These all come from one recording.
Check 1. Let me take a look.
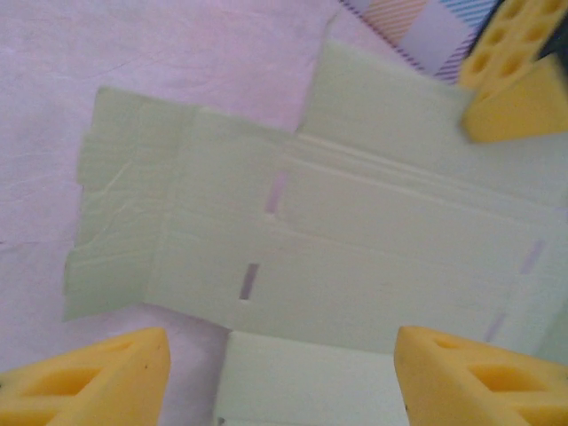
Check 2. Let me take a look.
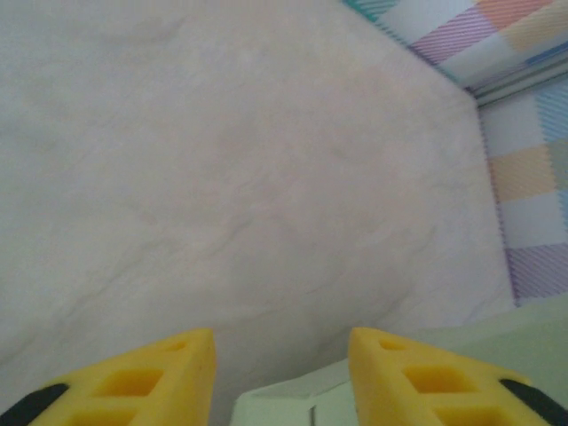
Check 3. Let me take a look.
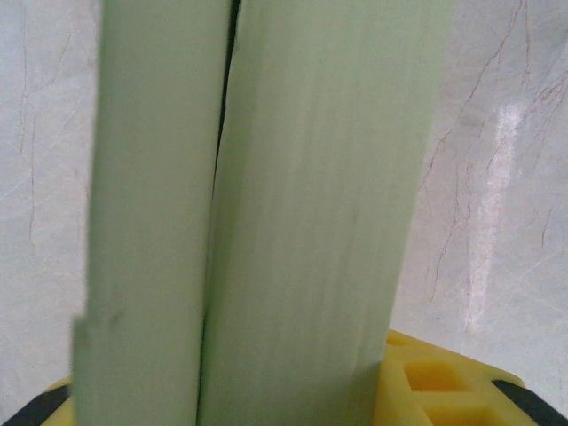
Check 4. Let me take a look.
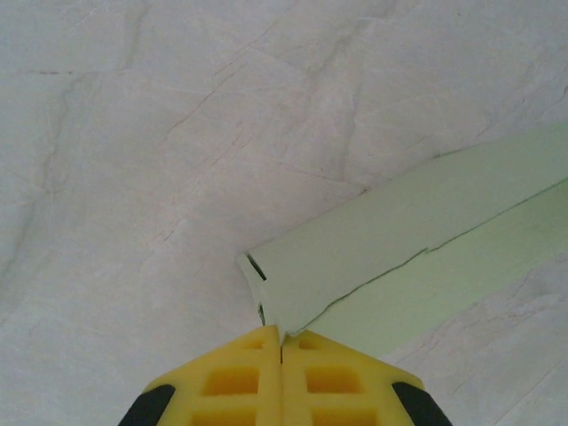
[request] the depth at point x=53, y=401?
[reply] 195 millimetres
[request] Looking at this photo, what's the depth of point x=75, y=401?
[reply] 197 millimetres
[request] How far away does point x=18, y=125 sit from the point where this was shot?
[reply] 195 millimetres
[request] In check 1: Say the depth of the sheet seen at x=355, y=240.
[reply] 165 millimetres
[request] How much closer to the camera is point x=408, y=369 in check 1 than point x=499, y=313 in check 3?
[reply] 75 millimetres
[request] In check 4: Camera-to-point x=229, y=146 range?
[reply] 214 millimetres
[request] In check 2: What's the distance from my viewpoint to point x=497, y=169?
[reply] 656 millimetres
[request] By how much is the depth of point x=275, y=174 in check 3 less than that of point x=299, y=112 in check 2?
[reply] 240 millimetres
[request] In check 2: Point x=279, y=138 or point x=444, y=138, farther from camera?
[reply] Point x=444, y=138
